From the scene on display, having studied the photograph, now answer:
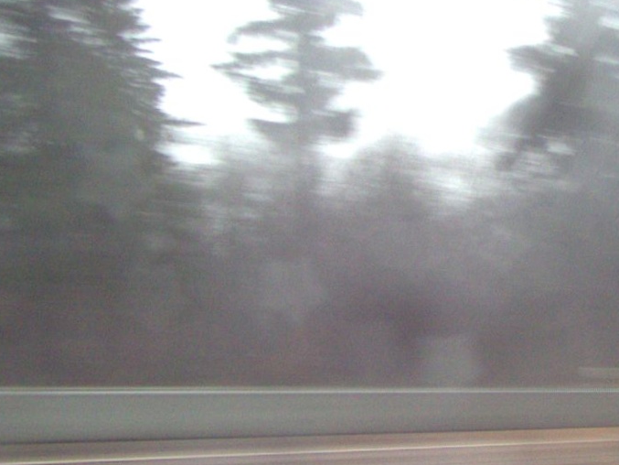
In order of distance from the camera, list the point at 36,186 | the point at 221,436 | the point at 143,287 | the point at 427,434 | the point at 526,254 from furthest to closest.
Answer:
the point at 526,254
the point at 143,287
the point at 36,186
the point at 427,434
the point at 221,436

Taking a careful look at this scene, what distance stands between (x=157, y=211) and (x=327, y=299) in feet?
20.1

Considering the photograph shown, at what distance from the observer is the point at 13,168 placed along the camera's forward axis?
27.3 m

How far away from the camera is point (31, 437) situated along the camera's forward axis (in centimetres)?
326

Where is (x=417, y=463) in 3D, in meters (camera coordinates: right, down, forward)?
(0.49, 1.00, 3.99)

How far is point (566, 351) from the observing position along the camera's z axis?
124 ft

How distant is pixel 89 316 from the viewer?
27.7 meters

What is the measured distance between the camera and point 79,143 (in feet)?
89.9

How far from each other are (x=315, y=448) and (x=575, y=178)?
3409cm

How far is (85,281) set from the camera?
2818 centimetres

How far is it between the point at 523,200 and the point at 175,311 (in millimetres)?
14495

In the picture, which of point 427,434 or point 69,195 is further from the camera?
point 69,195

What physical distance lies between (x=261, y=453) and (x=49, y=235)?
87.0 ft

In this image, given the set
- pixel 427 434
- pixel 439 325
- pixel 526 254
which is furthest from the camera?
pixel 526 254

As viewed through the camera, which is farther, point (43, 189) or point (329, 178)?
point (329, 178)

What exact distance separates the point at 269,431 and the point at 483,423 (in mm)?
1042

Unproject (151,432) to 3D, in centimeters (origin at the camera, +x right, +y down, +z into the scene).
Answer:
(-59, 72, 342)

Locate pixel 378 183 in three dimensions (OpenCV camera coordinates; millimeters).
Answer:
(2470, -1604, 31885)

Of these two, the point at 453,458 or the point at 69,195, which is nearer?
the point at 453,458

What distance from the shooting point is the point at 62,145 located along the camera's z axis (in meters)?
28.3

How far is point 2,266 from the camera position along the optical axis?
2663cm

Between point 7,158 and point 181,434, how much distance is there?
2643cm

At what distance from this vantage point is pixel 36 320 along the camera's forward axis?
30.0 meters
